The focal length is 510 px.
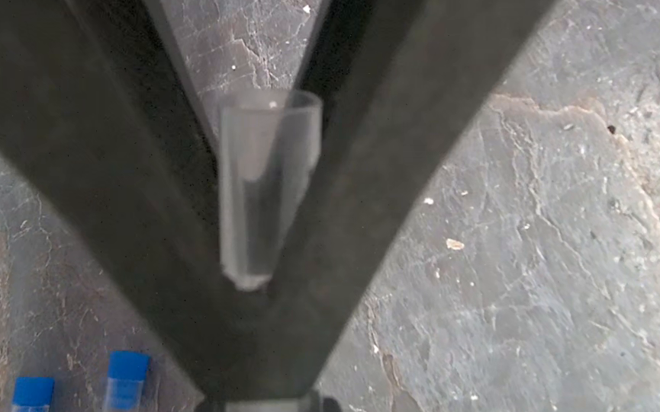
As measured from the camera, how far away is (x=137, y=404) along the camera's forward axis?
0.219m

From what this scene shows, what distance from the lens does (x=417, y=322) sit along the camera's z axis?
0.689 feet

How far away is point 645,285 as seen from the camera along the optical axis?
0.662 feet

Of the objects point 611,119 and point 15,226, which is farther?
point 15,226

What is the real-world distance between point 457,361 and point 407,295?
0.028 metres

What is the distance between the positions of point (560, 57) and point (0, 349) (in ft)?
0.933

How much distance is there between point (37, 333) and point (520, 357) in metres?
0.209

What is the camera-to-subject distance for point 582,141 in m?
0.218

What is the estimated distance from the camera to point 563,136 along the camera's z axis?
21.9cm

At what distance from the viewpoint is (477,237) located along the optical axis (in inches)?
8.44

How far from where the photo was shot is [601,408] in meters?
0.194

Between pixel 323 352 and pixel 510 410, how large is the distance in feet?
0.485

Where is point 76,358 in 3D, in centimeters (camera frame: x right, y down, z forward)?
(-11.6, 6.4, 22.8)

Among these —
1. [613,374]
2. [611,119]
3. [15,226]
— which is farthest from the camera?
[15,226]

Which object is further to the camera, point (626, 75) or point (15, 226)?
point (15, 226)

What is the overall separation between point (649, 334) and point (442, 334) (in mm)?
68

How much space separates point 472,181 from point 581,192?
1.54 inches

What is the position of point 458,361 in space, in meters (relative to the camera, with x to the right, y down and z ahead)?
(0.045, 0.052, 0.205)

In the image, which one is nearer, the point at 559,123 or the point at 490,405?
the point at 490,405

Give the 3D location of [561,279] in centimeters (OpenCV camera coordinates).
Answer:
(8.3, 2.4, 20.6)

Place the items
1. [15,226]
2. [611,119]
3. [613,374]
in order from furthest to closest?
[15,226]
[611,119]
[613,374]

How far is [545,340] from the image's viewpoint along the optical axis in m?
0.202

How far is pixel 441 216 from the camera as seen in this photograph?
219 millimetres
